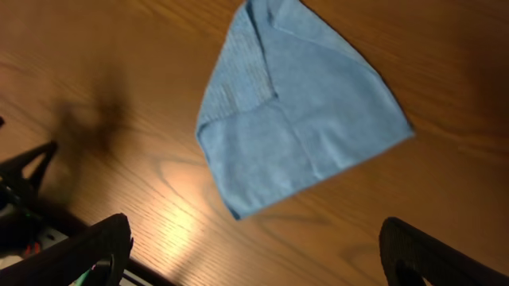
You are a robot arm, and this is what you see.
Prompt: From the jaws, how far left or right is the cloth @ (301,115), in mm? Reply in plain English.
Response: To be in line with the cloth @ (301,115), the fingertips should slide 72 mm to the right.

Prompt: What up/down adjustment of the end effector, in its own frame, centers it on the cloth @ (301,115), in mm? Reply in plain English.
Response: In the tool frame, the vertical correction needed to align with the cloth @ (301,115) is 56 mm down.

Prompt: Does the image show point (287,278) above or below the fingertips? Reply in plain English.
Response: Point (287,278) appears below the fingertips in the image.

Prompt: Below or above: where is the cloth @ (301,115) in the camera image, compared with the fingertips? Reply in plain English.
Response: The cloth @ (301,115) appears above the fingertips in the camera image.

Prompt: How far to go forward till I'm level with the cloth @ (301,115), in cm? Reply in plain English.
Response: The approach-axis offset between the TCP and the cloth @ (301,115) is 30.5 cm.

